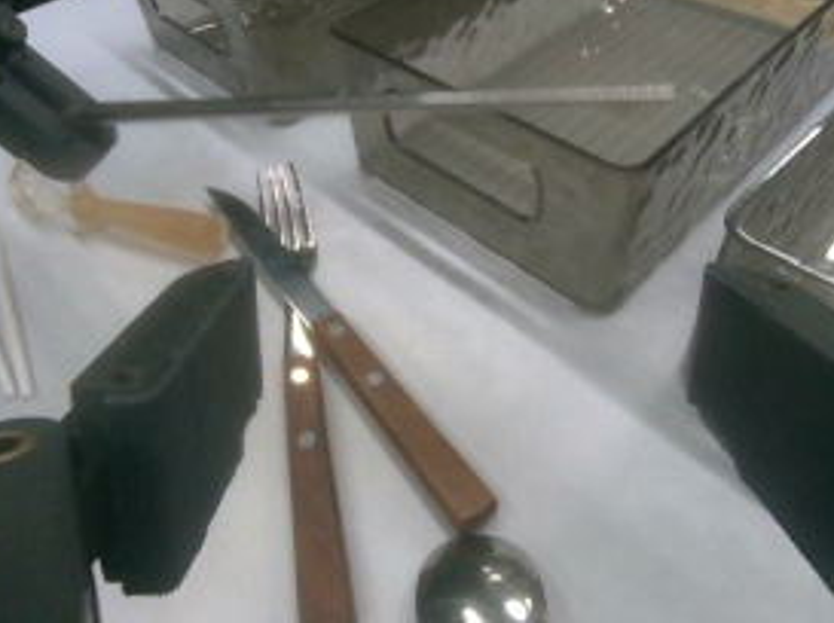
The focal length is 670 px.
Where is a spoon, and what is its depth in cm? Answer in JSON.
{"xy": [481, 581], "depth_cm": 19.1}
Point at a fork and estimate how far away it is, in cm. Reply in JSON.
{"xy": [313, 496], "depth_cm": 21.1}
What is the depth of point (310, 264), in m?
0.29
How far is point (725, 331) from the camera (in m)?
0.09
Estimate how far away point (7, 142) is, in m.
0.22
